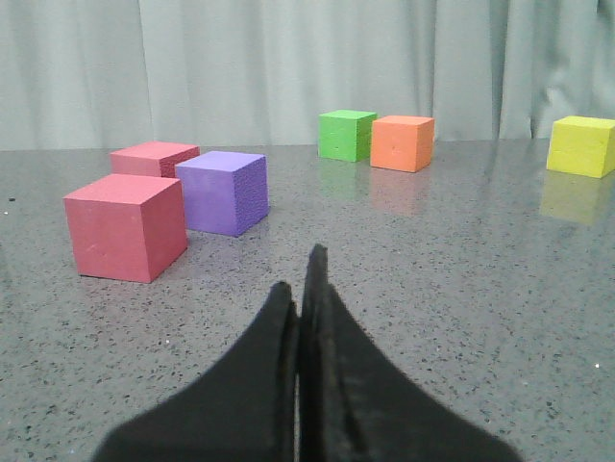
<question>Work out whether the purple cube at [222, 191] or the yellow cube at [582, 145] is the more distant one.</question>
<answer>My answer is the yellow cube.</answer>
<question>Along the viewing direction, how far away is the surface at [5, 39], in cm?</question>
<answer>70.6 cm from the camera.</answer>
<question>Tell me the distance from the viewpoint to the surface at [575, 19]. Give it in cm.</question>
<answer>Estimated at 70.4 cm.</answer>
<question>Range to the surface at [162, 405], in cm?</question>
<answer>6.2 cm, roughly.</answer>
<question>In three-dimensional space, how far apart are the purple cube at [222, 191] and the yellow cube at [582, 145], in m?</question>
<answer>They're about 0.429 m apart.</answer>
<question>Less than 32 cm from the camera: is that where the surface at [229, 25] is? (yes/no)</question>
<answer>no</answer>
